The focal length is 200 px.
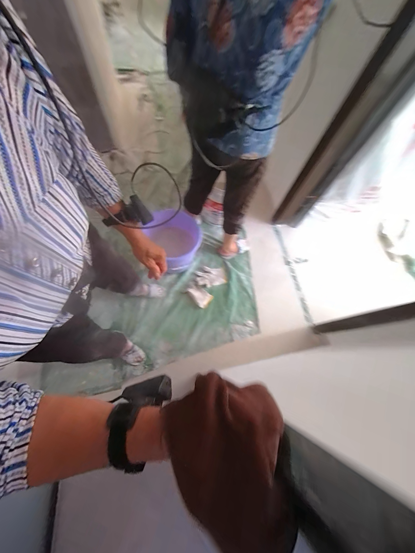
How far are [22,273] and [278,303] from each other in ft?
4.666

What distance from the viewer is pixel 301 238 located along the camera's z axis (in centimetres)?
179.2

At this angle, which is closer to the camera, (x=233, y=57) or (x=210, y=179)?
(x=233, y=57)

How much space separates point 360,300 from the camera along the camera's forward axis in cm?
170.9

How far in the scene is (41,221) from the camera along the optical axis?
20.8 cm

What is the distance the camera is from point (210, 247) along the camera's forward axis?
4.683ft

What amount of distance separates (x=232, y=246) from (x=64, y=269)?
1.250 meters

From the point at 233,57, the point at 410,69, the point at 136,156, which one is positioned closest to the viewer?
the point at 233,57

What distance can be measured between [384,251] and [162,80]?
2.578 m

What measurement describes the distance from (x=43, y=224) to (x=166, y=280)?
1088 mm

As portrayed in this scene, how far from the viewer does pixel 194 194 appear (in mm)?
1057

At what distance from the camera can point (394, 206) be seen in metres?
1.308

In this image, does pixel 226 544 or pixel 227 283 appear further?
pixel 227 283

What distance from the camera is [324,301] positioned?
6.004ft

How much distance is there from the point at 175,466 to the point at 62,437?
143 millimetres

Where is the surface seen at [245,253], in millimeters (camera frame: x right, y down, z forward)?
(270, -160, 1406)

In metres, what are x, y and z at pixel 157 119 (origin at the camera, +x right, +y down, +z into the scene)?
(-0.492, -1.539, 1.958)

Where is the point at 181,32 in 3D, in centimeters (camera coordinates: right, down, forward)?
(-8.5, -79.5, 65.2)

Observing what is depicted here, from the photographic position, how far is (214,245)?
4.742 feet

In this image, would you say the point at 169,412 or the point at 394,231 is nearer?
the point at 169,412

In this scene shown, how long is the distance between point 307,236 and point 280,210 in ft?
1.436

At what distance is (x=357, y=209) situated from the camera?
1.389 m

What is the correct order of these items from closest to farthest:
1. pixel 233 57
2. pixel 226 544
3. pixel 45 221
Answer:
1. pixel 226 544
2. pixel 45 221
3. pixel 233 57
